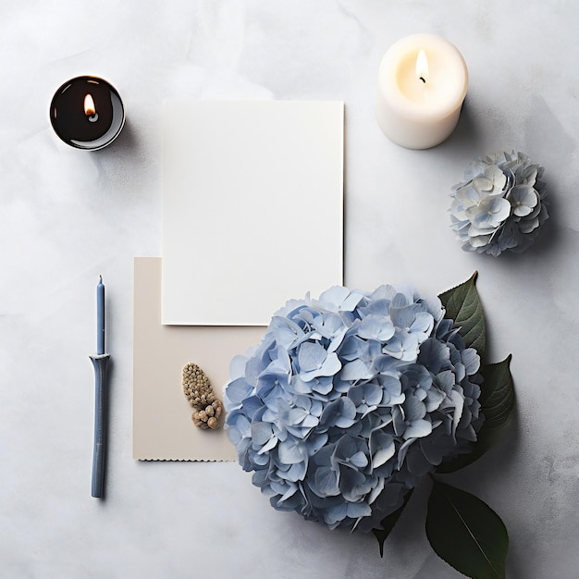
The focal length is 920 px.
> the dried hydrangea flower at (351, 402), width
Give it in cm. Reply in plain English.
16.1 centimetres
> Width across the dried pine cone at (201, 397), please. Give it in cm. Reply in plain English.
Around 1.9 centimetres, I'd say.
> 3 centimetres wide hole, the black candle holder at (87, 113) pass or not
no
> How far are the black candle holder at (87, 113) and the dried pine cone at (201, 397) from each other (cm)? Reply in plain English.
Best guess: 21.5 centimetres.
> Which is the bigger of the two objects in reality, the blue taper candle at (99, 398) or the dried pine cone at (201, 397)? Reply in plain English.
The blue taper candle is bigger.
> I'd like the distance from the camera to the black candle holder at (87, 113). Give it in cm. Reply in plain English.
About 64.5 centimetres.
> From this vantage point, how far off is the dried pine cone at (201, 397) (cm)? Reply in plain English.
The camera is 65.7 centimetres from the dried pine cone at (201, 397).
